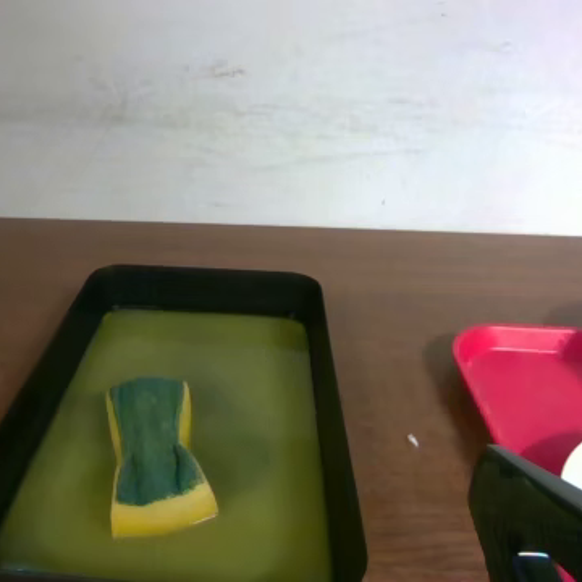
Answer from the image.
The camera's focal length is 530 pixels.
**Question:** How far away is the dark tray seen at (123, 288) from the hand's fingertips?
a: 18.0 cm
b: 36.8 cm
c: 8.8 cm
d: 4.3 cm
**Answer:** b: 36.8 cm

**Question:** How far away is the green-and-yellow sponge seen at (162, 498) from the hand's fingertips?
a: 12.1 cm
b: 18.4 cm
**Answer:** b: 18.4 cm

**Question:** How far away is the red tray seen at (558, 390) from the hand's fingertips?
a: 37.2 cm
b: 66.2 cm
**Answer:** a: 37.2 cm

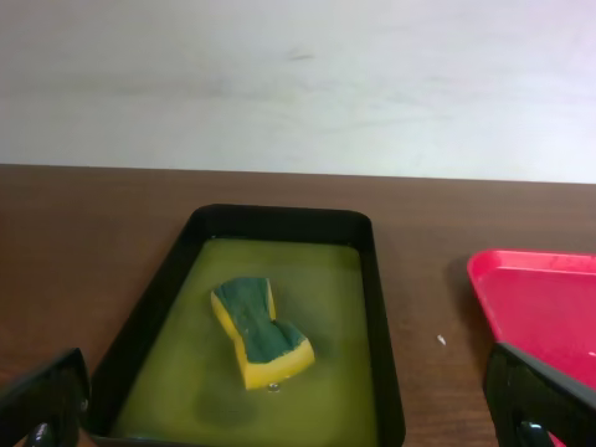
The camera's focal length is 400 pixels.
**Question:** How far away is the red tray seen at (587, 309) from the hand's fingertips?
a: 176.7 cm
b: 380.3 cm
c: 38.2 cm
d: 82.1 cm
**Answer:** c: 38.2 cm

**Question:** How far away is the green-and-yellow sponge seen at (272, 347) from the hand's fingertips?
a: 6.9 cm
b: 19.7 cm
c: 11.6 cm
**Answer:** b: 19.7 cm

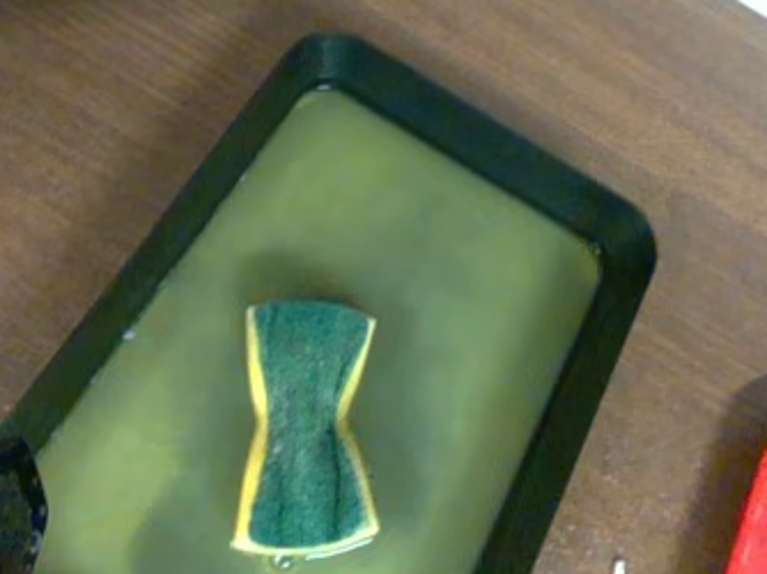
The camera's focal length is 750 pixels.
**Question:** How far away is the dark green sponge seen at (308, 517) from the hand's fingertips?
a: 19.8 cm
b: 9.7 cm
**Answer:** a: 19.8 cm

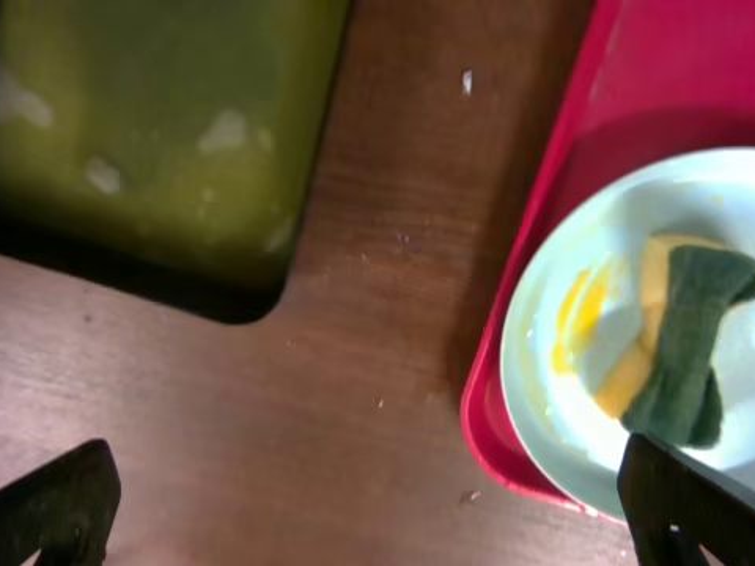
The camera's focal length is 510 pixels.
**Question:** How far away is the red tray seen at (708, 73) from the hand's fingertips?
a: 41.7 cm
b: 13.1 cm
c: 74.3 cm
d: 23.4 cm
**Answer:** d: 23.4 cm

